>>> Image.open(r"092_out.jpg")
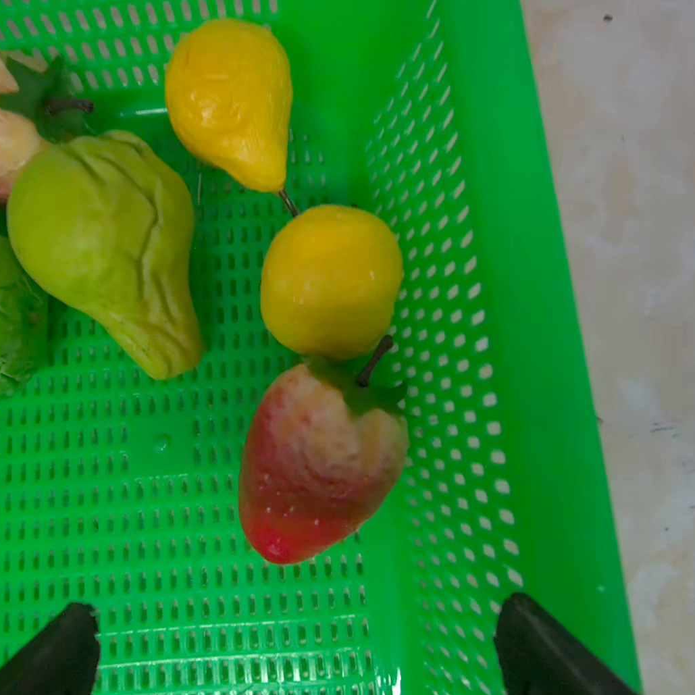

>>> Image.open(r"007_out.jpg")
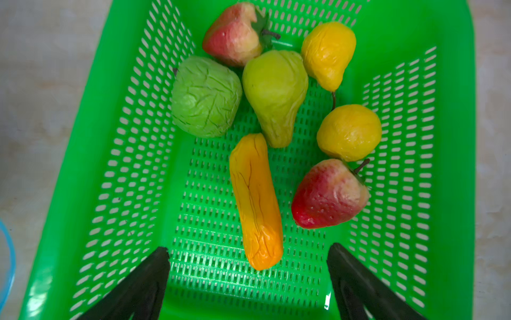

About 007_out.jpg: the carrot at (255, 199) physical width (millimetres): 38
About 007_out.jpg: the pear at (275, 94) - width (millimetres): 54
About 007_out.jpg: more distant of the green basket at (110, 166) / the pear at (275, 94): pear
